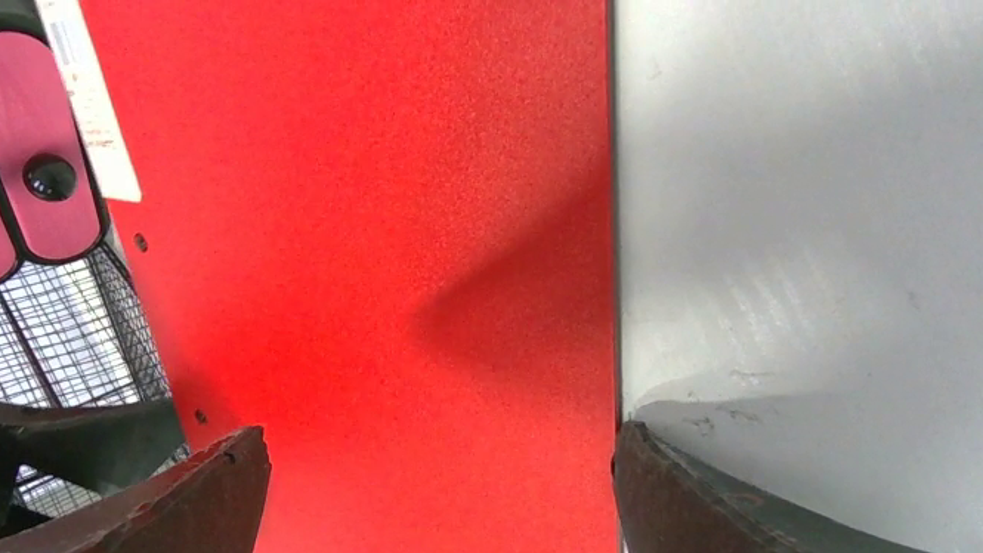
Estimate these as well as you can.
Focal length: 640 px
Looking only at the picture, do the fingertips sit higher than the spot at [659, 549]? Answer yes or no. Yes
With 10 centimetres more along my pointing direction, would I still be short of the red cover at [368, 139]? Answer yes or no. No
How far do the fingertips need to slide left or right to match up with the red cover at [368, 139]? 18 millimetres to the left
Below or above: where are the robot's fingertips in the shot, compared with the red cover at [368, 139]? Below
